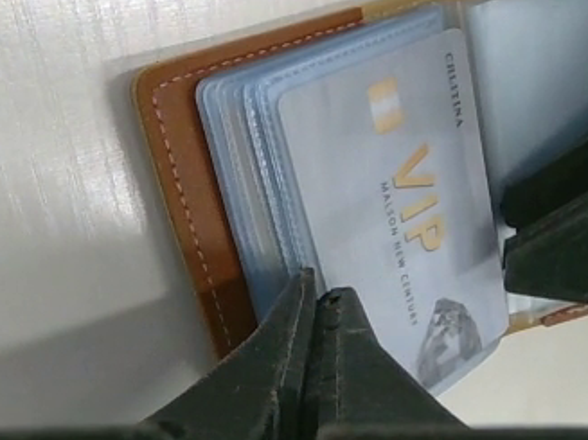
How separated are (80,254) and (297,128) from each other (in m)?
0.048

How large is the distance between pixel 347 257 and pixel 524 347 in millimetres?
95

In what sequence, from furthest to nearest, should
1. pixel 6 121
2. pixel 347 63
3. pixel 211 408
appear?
pixel 347 63 > pixel 6 121 > pixel 211 408

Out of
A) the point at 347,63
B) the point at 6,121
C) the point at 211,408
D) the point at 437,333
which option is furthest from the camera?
the point at 437,333

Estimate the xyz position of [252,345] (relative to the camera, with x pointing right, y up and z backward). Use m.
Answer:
(-0.006, -0.019, -0.107)

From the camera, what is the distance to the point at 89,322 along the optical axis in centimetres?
14.0

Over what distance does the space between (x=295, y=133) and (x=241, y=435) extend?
3.08 inches

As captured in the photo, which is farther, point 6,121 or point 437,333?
point 437,333

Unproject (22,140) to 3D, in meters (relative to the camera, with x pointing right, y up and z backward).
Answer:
(-0.047, 0.014, -0.128)

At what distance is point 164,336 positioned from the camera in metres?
0.149

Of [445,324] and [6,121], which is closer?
[6,121]

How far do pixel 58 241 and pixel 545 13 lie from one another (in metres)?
0.125

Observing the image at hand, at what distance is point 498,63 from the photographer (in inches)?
6.64

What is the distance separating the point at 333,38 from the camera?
15.2 centimetres

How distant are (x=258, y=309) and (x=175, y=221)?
0.026 m

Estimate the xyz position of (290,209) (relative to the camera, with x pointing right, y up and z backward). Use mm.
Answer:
(0, 2, -144)

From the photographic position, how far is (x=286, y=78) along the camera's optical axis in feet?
0.455

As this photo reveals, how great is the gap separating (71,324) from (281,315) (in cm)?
4.3

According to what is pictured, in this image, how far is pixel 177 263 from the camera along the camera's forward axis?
0.487 ft

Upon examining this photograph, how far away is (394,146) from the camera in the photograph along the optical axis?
0.515ft

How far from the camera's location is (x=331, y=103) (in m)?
0.145

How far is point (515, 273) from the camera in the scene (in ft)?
0.542

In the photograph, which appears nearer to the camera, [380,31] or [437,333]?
[380,31]
